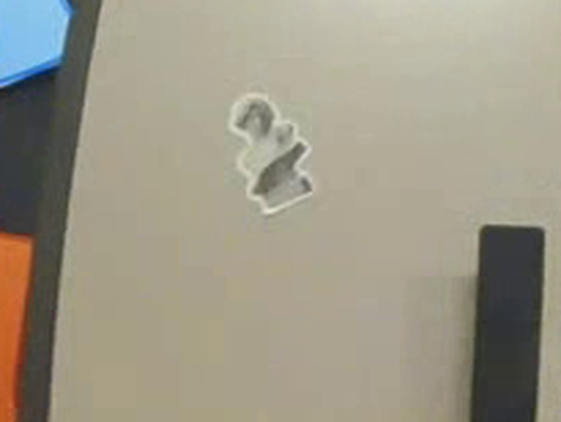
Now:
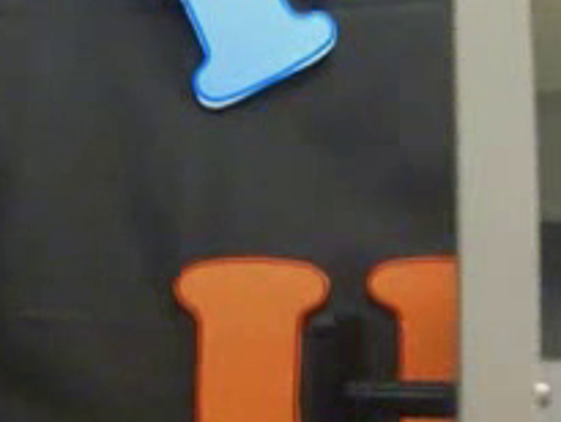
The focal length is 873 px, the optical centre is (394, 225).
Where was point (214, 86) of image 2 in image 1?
out of view
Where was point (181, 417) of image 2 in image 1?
out of view
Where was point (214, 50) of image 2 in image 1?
out of view
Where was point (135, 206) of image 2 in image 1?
out of view
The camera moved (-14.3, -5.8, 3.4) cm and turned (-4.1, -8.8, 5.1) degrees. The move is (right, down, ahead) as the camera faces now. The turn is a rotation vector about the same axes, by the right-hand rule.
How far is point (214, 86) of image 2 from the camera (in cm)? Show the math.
In image 1: out of view, so can't triangulate
Depth by eye ≈ 89.7 cm
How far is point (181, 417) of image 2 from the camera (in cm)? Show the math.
In image 1: out of view, so can't triangulate
Depth by eye ≈ 85.0 cm
